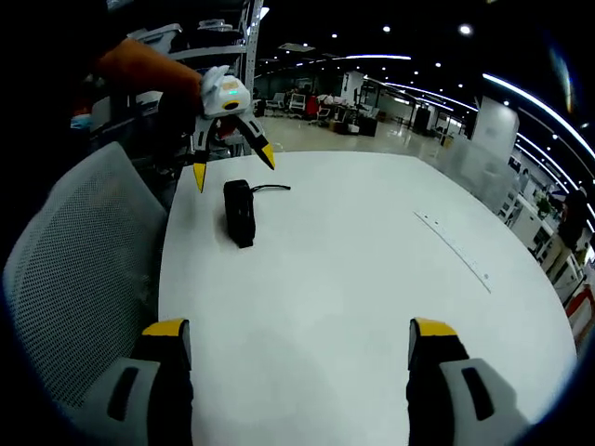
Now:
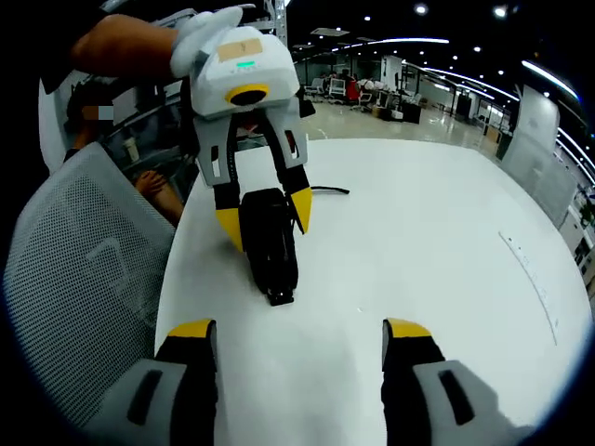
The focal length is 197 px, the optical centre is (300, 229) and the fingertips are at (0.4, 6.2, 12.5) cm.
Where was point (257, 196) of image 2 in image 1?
[233, 183]
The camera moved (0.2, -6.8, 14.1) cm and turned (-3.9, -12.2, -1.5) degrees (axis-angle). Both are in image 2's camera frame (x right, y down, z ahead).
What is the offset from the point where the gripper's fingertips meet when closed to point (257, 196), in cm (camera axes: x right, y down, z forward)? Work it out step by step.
Match in image 1: (233, 183)
Lens distortion: too large to triangulate
Depth ~ 17.3 cm
Right of the camera = (x - centre x) * depth / focal length = (257 - 300) * 17.3 / 197 = -3.8 cm
Down from the camera = (y - centre y) * depth / focal length = (196 - 229) * 17.3 / 197 = -2.9 cm
From the fingertips = (right, down, depth) - fingertips = (-3.8, -2.9, 17.3) - (0.4, 6.2, 12.5) = (-4.2, -9.1, 4.8) cm
Would closing now pinch that exact spot? no
